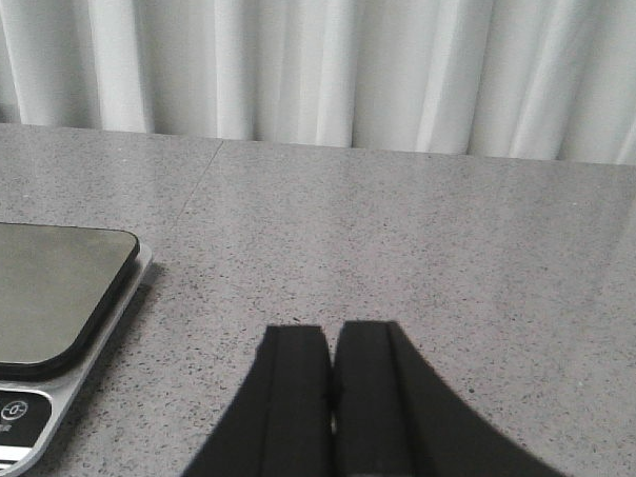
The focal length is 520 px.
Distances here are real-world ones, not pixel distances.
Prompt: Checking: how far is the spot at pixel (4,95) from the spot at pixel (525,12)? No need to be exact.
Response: The direct distance between the spot at pixel (4,95) and the spot at pixel (525,12) works out to 69 cm.

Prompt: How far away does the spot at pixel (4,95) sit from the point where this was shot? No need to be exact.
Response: From the viewpoint of this photo, the spot at pixel (4,95) is 71 cm away.

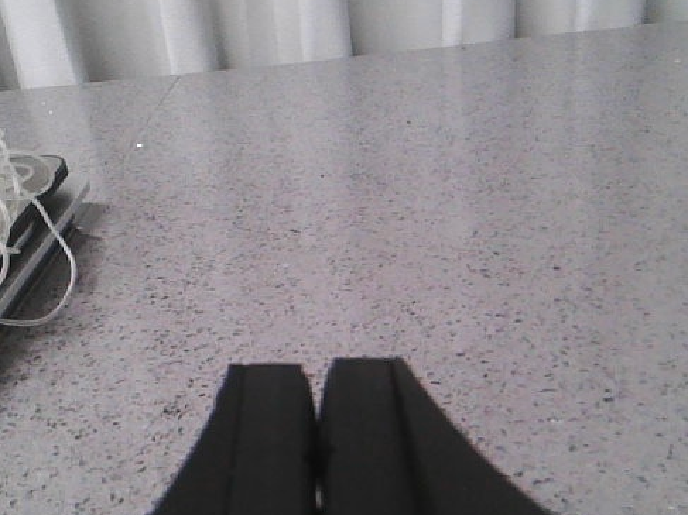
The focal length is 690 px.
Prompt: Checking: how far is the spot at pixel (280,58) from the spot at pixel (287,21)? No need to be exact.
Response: The direct distance between the spot at pixel (280,58) and the spot at pixel (287,21) works out to 4 cm.

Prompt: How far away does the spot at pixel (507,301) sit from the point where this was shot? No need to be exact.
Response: From the viewpoint of this photo, the spot at pixel (507,301) is 29 cm away.

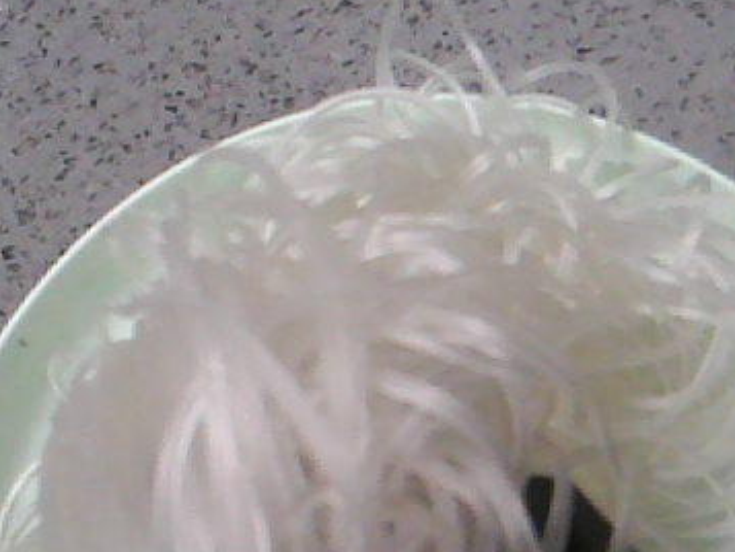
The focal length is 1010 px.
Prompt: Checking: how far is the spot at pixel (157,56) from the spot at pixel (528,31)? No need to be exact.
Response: The direct distance between the spot at pixel (157,56) and the spot at pixel (528,31) works out to 9 cm.

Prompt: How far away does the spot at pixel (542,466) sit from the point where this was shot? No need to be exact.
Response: From the viewpoint of this photo, the spot at pixel (542,466) is 12 cm away.

